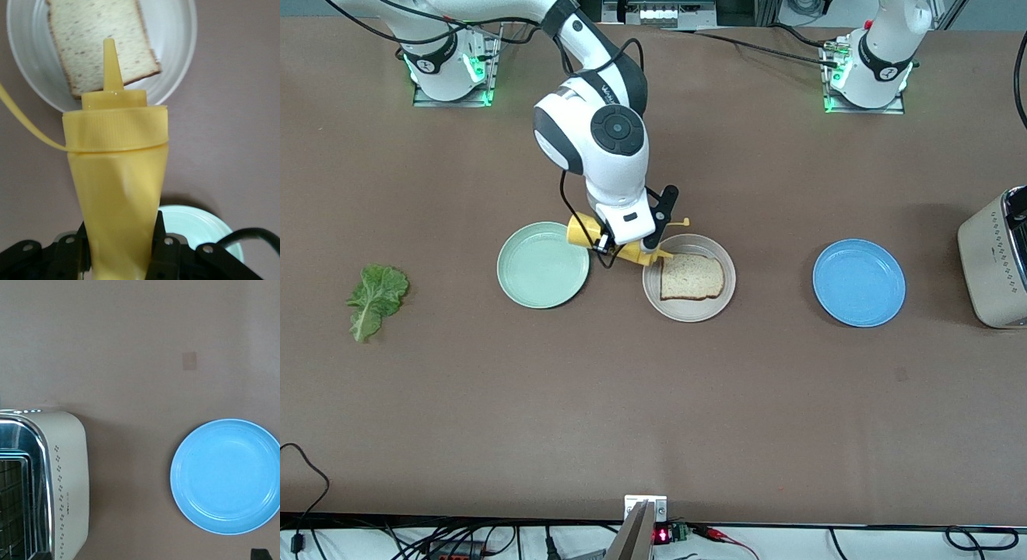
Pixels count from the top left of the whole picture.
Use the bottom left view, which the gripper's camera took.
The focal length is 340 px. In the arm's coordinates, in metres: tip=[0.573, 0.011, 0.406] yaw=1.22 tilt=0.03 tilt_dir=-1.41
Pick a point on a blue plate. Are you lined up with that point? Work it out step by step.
Blue plate: pixel (229, 477)
Going straight down, the gripper lands at: (176, 442)
Offset right in the picture ≈ 0.089 m
Offset up in the picture ≈ -0.059 m
Picture right, in the arm's axes = (cos(yaw), sin(yaw)) = (cos(1.22), sin(1.22)) = (0.344, 0.939)
Picture up, in the arm's axes = (-sin(yaw), cos(yaw)) = (-0.939, 0.344)
Move = offset right × picture right + offset up × picture up = 0.089 × (0.344, 0.939) + (-0.059) × (-0.939, 0.344) = (0.086, 0.063) m
New position = tip + move = (0.573, 0.011) + (0.086, 0.063) = (0.659, 0.074) m
Length of the move = √(0.086² + 0.063²) = 0.107 m
Lined up (within 0.02 m)? 0.107 ≥ 0.02, so no
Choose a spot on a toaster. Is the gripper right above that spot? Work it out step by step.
Toaster: pixel (60, 471)
Going straight down, the gripper lands at: (176, 442)
Offset right in the picture ≈ -0.149 m
Offset up in the picture ≈ -0.016 m
Picture right, in the arm's axes = (cos(yaw), sin(yaw)) = (cos(1.22), sin(1.22)) = (0.344, 0.939)
Picture up, in the arm's axes = (-sin(yaw), cos(yaw)) = (-0.939, 0.344)
Move = offset right × picture right + offset up × picture up = -0.149 × (0.344, 0.939) + (-0.016) × (-0.939, 0.344) = (-0.036, -0.145) m
New position = tip + move = (0.573, 0.011) + (-0.036, -0.145) = (0.537, -0.134) m
Length of the move = √((-0.036)² + (-0.145)²) = 0.149 m
Lined up (within 0.02 m)? 0.149 ≥ 0.02, so no
